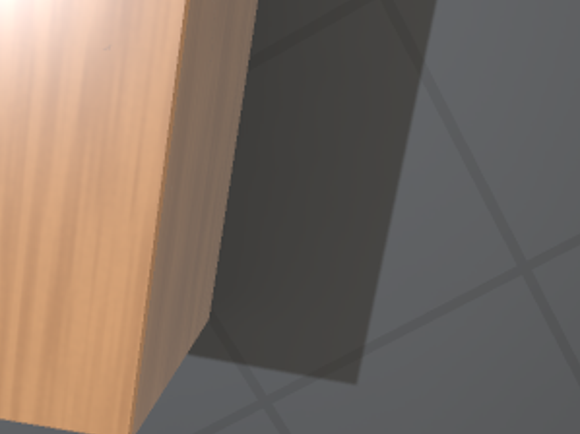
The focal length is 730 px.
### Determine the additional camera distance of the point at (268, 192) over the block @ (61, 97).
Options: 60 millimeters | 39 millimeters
39 millimeters

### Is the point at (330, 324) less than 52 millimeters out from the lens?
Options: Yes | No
No

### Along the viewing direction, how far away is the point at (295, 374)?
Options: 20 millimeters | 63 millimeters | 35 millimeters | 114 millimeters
114 millimeters

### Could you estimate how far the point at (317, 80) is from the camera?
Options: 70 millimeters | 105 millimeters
105 millimeters

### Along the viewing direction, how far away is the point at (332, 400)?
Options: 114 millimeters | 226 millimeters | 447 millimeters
114 millimeters

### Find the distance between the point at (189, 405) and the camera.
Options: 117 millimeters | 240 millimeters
117 millimeters

